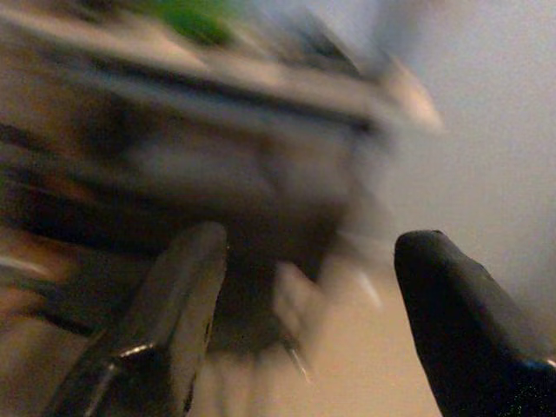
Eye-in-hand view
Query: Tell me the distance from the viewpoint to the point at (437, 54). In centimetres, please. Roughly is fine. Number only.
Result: 84
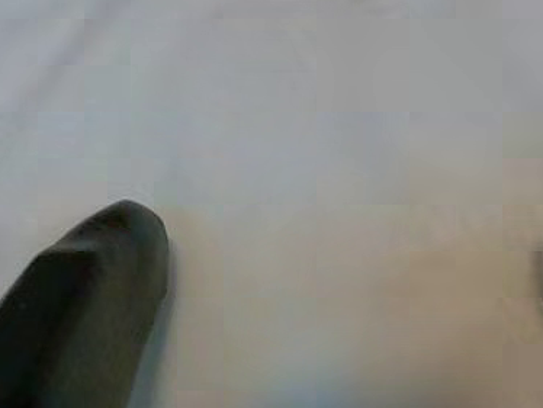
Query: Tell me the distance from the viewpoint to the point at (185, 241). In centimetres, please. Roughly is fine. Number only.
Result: 12
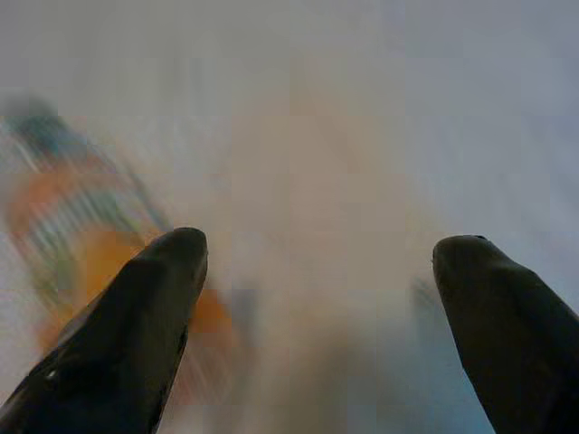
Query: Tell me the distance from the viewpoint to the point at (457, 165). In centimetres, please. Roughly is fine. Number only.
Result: 18
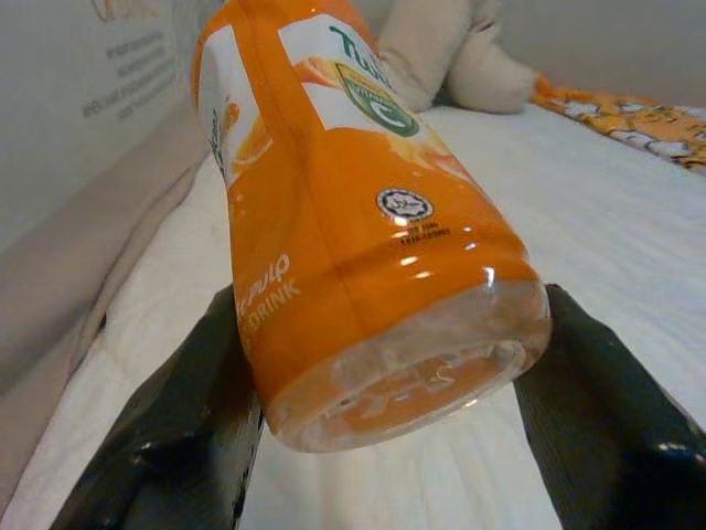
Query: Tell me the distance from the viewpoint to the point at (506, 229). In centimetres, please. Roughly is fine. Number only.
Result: 7
